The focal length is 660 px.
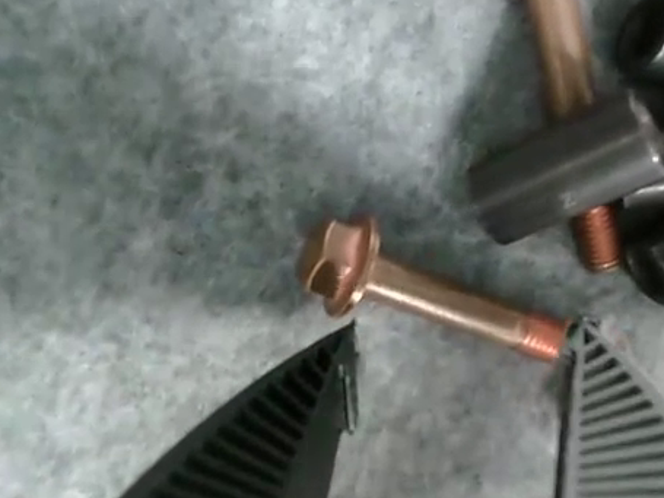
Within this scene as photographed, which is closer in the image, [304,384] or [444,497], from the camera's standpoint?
[304,384]

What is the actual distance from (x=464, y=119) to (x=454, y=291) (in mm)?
37

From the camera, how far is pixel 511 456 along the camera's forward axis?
0.495ft

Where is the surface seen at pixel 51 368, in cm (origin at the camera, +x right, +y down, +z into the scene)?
(-5.4, 2.3, 13.2)

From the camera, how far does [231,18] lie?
0.128 m

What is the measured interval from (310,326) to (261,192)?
3.0 centimetres

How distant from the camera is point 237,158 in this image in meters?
0.132

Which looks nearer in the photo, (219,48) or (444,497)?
(219,48)

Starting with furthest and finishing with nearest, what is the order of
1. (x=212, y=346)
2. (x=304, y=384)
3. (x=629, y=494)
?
1. (x=212, y=346)
2. (x=304, y=384)
3. (x=629, y=494)

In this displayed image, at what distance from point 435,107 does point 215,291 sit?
0.194 ft

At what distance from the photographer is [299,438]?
10.5cm

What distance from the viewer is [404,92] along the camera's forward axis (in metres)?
0.135

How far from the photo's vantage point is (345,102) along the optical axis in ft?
0.439

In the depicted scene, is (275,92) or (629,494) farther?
(275,92)

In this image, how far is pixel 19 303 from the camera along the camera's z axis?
0.424ft

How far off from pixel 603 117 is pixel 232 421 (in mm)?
84

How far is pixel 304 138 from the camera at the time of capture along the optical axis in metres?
0.133

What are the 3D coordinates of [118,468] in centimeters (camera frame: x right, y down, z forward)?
(-4.3, 4.4, 13.7)

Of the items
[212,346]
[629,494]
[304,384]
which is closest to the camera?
[629,494]

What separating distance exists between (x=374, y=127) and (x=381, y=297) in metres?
0.035

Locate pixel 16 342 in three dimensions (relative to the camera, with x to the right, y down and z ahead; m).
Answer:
(-0.060, 0.018, 0.130)

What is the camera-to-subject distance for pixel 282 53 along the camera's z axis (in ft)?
0.428

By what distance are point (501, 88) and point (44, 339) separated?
10.5cm
